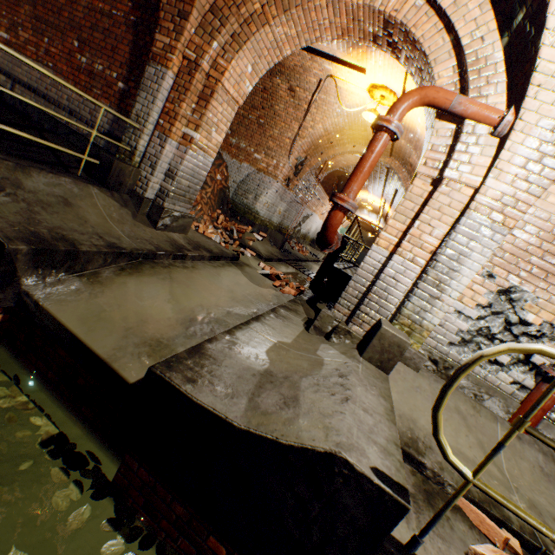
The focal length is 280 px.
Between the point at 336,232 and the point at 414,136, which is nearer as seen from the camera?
the point at 336,232

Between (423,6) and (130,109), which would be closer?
(423,6)

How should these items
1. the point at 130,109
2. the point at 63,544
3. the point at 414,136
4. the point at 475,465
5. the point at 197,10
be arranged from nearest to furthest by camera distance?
the point at 475,465 → the point at 63,544 → the point at 197,10 → the point at 130,109 → the point at 414,136

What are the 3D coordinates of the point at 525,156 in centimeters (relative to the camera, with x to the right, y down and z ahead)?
(254, -124, 284)

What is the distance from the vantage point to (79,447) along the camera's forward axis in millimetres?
2543

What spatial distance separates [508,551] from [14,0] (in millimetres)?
10547

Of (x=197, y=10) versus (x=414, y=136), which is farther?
(x=414, y=136)

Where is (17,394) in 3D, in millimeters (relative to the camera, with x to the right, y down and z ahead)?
(-2248, 1010, 2402)

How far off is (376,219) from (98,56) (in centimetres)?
2102

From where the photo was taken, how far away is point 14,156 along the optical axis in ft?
10.8

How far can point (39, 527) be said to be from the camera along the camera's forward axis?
278 centimetres

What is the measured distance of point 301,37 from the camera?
168 inches

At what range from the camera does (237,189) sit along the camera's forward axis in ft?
32.0

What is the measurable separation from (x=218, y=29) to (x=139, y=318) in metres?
4.20

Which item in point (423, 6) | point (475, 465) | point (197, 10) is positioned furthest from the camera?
point (197, 10)

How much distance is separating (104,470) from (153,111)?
470 centimetres

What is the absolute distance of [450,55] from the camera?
3.24m

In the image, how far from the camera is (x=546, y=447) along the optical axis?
118 inches

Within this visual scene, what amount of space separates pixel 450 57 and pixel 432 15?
0.56m

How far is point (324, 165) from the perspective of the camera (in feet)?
36.9

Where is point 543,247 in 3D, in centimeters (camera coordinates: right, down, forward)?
(293, -33, 305)

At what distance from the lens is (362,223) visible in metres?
22.4

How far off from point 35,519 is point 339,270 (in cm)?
589
